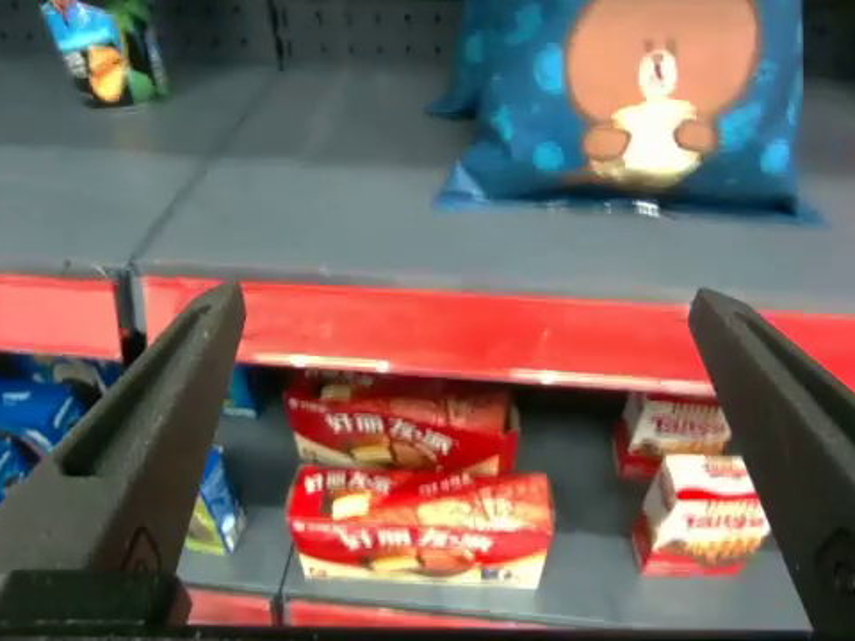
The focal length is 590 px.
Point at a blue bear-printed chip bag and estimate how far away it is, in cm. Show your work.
Location: (640, 113)
Edge pixels: (481, 99), (798, 108)
Apparent span = √((798 − 481)² + (108 − 99)²) = 317 px
Real span ≈ 15.3 cm
Distance = focal length × real span ÷ apparent span = 590 × 15.3 ÷ 317 = 28.5 cm
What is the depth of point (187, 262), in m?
0.29
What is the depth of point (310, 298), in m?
0.28
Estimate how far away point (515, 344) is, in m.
0.28
